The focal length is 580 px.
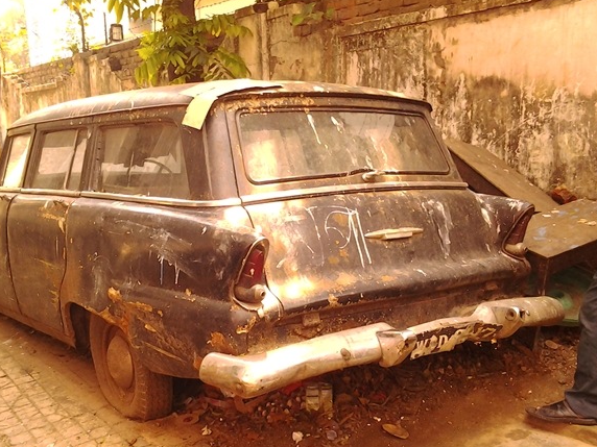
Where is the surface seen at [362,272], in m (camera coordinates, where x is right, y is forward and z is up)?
(0.31, 2.82, -0.24)

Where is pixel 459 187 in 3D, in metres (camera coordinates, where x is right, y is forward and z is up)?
(0.99, 3.64, 0.22)

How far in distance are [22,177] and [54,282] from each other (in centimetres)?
112

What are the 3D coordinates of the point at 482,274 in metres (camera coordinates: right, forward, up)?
(1.00, 3.19, -0.28)

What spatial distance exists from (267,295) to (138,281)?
0.76m

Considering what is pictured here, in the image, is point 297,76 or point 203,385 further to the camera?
point 297,76

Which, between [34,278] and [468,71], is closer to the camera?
[34,278]

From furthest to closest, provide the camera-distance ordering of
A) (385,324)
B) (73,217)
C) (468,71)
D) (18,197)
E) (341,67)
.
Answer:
(341,67) → (468,71) → (18,197) → (73,217) → (385,324)

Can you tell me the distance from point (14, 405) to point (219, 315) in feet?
6.27

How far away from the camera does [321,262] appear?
275 centimetres

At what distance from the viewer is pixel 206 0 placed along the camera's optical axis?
14481 mm

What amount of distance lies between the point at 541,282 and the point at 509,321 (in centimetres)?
66

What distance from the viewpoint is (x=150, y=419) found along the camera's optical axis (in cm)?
321

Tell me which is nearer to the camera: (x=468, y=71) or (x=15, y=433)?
(x=15, y=433)

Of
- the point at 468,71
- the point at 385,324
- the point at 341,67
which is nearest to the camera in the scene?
the point at 385,324

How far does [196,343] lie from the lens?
8.48 feet

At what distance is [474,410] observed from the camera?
10.6 feet

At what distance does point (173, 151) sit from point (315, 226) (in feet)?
2.80

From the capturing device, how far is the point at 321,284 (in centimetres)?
268

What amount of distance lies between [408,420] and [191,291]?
4.67 ft

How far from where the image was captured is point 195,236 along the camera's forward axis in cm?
261

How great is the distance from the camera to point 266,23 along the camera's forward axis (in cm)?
788

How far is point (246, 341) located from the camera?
97.1 inches
